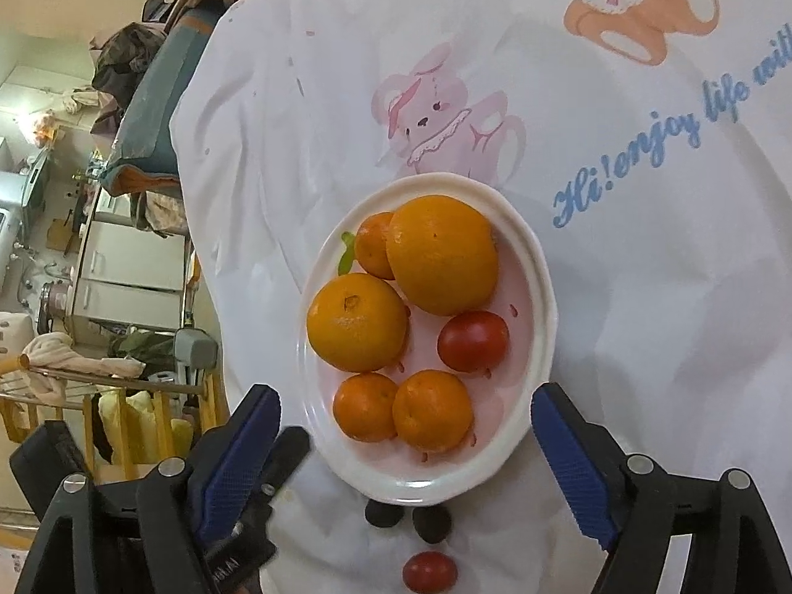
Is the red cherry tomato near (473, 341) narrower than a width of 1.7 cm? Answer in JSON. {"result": false}
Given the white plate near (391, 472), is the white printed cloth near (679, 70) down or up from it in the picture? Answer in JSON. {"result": "up"}
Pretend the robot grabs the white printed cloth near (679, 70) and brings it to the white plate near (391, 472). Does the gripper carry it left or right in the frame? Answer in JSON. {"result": "left"}
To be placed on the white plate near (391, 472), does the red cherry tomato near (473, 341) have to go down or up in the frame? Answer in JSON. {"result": "down"}
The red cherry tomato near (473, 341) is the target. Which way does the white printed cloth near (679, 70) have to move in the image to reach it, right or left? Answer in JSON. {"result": "left"}
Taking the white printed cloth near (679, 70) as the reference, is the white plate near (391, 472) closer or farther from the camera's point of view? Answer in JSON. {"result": "farther"}
